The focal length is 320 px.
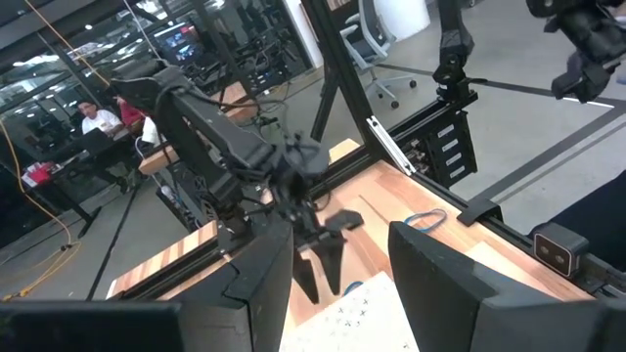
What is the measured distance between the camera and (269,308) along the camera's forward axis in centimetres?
7.2

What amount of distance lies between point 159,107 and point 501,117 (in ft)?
7.57

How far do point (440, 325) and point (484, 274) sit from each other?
16 mm

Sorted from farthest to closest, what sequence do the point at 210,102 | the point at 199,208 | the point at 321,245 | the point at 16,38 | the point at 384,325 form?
the point at 16,38 → the point at 199,208 → the point at 210,102 → the point at 321,245 → the point at 384,325

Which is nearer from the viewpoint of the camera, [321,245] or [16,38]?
[321,245]

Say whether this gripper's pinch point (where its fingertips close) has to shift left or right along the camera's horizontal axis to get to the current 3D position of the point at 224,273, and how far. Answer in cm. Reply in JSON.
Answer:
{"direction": "left", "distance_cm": 3.0}

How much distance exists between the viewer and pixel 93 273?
3166mm

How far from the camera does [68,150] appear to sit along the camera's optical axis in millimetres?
4246

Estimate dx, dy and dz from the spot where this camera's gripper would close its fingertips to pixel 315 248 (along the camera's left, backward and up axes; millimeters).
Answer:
(10, -342, -80)

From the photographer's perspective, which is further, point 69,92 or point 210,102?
point 69,92

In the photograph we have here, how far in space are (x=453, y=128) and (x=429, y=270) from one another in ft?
2.58

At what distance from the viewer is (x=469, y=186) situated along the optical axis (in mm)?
1801

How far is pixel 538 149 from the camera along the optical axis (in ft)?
5.86

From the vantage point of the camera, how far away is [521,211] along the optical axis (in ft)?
4.96

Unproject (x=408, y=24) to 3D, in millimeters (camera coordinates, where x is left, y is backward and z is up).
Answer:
(-1264, -4271, 2095)

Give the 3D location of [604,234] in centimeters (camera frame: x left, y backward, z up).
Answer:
(-53.9, -58.3, -10.2)

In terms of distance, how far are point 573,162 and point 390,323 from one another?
1839 millimetres

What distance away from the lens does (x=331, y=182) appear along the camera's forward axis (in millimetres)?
745

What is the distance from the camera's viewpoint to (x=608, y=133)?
1642 millimetres

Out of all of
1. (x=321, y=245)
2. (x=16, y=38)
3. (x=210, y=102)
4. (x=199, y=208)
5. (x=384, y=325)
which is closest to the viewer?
(x=384, y=325)

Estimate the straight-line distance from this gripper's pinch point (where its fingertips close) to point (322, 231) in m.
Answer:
0.34

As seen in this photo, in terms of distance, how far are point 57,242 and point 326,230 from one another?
5.59m

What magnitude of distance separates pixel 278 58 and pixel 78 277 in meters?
3.08

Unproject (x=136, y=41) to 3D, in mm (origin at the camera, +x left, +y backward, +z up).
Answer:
(2276, -3999, 1756)

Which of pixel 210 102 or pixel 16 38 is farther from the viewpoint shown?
pixel 16 38

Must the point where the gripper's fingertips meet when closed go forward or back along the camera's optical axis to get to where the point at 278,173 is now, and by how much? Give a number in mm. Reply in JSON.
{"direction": "forward", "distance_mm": 357}

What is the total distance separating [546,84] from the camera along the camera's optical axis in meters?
2.27
